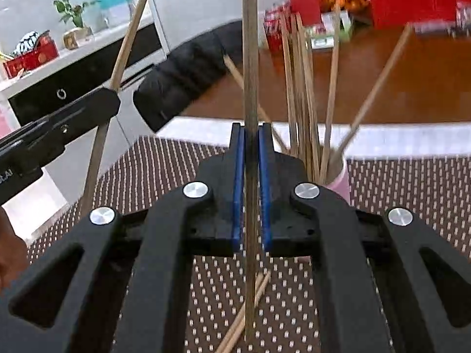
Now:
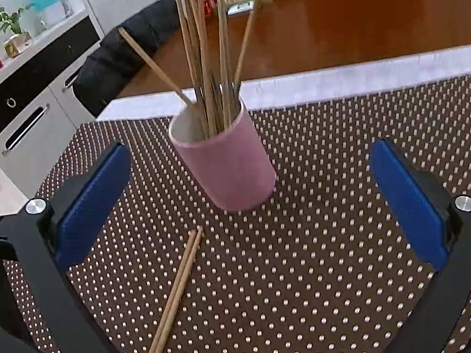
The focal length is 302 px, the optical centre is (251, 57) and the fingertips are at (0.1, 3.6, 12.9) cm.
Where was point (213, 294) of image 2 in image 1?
[273, 340]
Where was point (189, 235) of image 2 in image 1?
[255, 278]
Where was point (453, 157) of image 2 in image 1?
out of view
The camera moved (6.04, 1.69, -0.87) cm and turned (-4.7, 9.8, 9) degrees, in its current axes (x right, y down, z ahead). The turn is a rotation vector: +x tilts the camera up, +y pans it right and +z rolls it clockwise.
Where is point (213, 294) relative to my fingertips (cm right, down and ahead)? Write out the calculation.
Same point in image 1: (273, 340)
Lens distortion: too large to triangulate
Depth ≈ 21.3 cm
Right of the camera ≈ -3.5 cm
Down from the camera ≈ 21.9 cm
From the fingertips = (right, down, depth) - fingertips = (-3.5, 21.9, 21.3) - (0.1, 3.6, 12.9) = (-3.6, 18.3, 8.4) cm
Would closing now pinch that exact spot? no
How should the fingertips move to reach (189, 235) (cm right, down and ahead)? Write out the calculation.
Same point in image 1: (255, 278)
Lens distortion: too large to triangulate
Depth ≈ 28.2 cm
Right of the camera ≈ -6.7 cm
Down from the camera ≈ 19.4 cm
From the fingertips = (right, down, depth) - fingertips = (-6.7, 19.4, 28.2) - (0.1, 3.6, 12.9) = (-6.8, 15.8, 15.3) cm
Would closing now pinch that exact spot? no
